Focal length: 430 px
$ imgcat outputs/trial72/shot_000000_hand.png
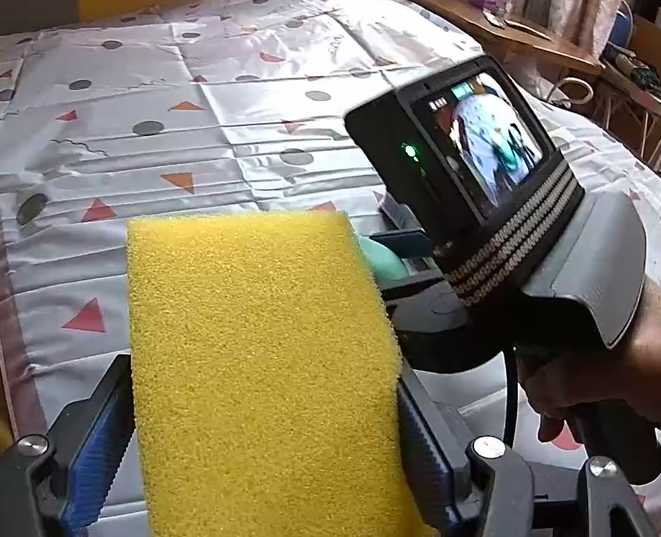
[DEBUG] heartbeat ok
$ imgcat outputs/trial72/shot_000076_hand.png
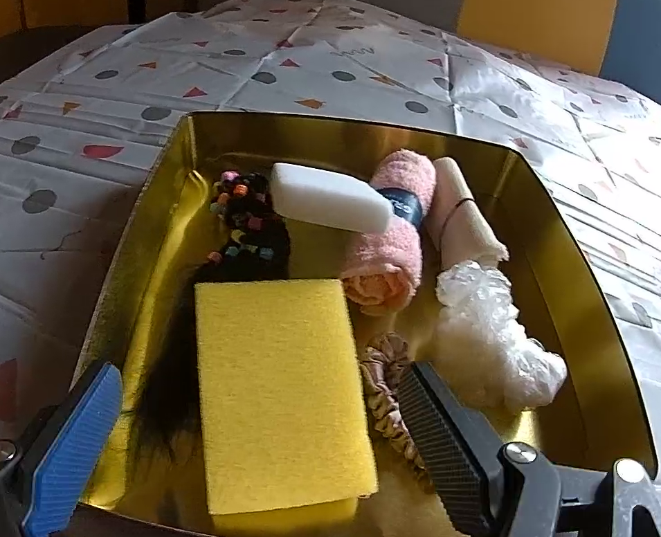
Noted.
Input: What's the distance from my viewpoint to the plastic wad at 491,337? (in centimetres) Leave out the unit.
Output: 20.6
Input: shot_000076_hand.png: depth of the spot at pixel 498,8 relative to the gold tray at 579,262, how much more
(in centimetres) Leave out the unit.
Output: 56.8
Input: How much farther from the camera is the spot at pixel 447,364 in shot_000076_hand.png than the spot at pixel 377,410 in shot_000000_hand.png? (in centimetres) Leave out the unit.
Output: 12.4
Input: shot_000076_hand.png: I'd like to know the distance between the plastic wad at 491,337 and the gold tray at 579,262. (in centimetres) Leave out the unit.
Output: 10.1
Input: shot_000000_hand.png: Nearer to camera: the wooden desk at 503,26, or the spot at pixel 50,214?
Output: spot at pixel 50,214
